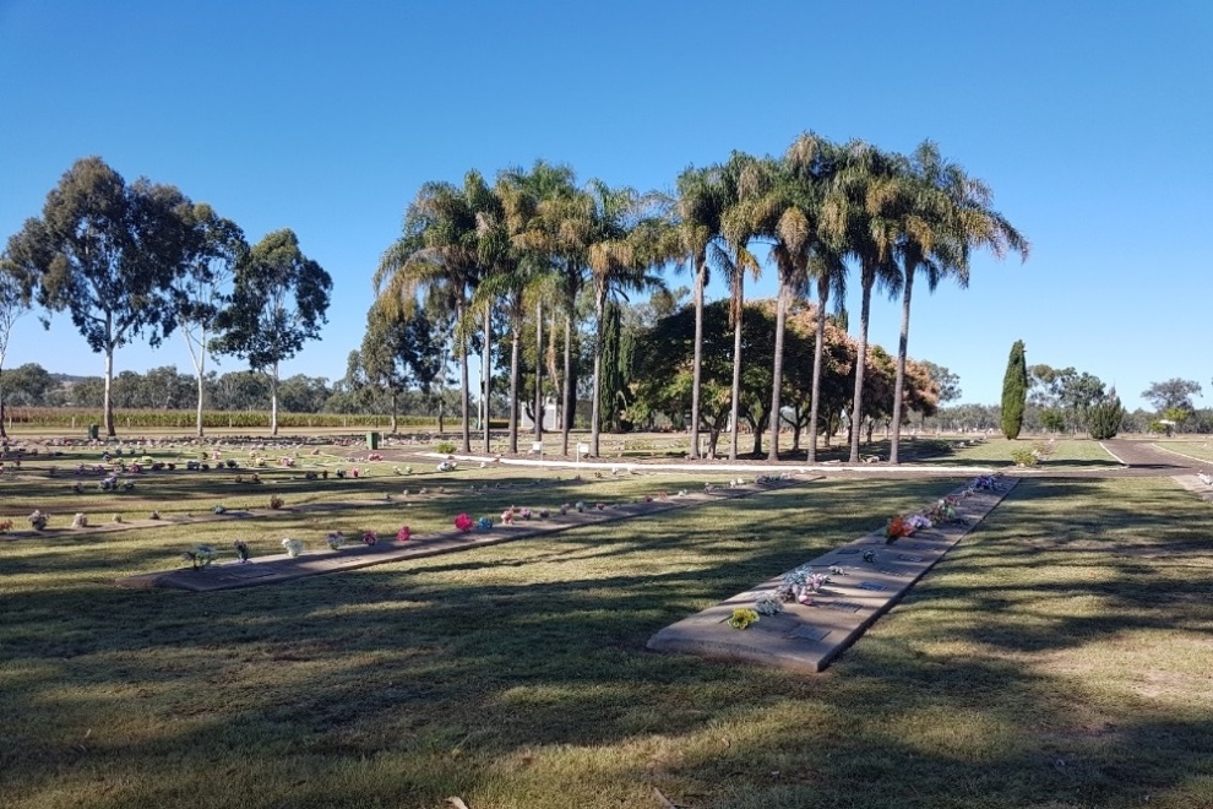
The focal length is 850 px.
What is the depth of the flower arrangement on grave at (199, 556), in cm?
758.2
